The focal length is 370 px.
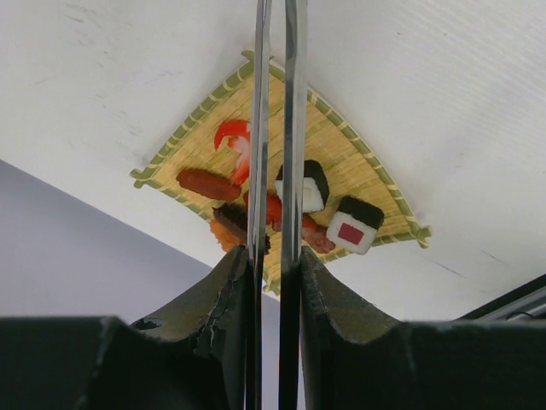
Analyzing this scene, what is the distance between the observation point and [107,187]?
465 millimetres

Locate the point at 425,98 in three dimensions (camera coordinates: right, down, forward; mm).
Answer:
(109, -76, 264)

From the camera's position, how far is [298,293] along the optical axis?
0.113 m

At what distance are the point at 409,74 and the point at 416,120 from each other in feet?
0.118

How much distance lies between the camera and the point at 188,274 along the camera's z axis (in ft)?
1.730

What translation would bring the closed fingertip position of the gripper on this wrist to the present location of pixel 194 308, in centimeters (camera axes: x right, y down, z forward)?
(-1.8, 0.3, -6.7)

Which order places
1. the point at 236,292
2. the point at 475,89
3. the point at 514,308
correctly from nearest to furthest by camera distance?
1. the point at 236,292
2. the point at 475,89
3. the point at 514,308

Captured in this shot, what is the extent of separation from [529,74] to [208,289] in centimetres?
24.9

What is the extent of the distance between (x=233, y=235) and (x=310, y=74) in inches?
7.38

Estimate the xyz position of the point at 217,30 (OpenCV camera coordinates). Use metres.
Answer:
(-0.041, -0.131, 0.279)

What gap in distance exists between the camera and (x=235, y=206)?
15.39 inches

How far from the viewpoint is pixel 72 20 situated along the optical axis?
31.5 centimetres

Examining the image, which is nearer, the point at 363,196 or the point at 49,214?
the point at 363,196

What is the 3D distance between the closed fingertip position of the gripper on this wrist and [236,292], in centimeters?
5.4

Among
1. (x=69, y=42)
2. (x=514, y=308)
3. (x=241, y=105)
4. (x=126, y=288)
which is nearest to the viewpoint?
(x=241, y=105)

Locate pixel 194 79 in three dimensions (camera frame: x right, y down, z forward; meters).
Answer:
(-0.067, -0.107, 0.315)

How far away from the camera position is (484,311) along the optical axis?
40.0 centimetres

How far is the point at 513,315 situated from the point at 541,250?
10.8cm

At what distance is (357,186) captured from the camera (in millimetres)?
327

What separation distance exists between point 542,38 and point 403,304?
0.309m

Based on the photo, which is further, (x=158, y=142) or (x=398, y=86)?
(x=158, y=142)

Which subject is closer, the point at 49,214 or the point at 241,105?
the point at 241,105

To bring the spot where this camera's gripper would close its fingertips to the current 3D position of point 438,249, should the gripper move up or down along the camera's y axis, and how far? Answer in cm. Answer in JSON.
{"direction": "down", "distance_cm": 2.4}

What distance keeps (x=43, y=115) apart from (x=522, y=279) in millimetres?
530

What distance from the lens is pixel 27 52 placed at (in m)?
0.357

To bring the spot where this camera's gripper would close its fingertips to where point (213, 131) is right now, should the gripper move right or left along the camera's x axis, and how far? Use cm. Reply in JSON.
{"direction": "left", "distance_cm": 5.4}

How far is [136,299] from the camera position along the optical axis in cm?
48.8
